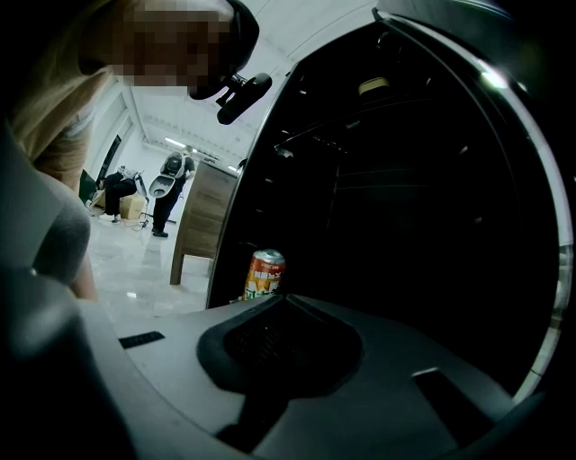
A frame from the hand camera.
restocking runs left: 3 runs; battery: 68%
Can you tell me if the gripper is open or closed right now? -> I can't tell for sure, because its jaws aren't clear in this view.
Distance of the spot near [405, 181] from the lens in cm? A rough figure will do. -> 26 centimeters
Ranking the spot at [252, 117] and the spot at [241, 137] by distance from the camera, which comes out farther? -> The spot at [241, 137]
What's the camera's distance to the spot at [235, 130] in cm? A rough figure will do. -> 312 centimeters
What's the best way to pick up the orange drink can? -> Gently around its sides, keeping it upright.
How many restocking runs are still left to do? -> There are 3 restocking runs left.
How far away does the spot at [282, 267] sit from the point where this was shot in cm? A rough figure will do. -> 22 centimeters
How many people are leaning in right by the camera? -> One person is leaning in close to the camera.
